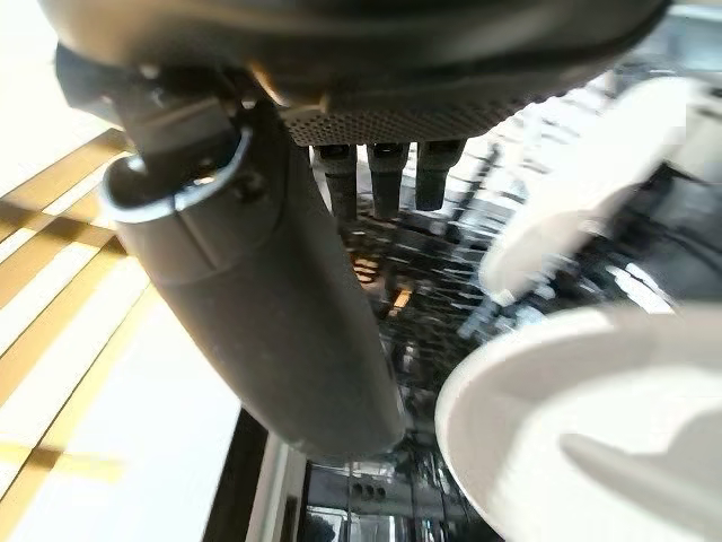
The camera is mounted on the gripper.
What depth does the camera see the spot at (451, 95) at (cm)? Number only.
6.1

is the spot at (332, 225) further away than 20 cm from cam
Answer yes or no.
no

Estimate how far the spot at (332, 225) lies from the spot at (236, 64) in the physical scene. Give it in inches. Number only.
1.2

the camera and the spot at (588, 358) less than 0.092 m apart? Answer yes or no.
no

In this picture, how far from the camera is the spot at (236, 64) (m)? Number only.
0.048

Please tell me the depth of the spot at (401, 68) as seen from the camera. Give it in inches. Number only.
2.1

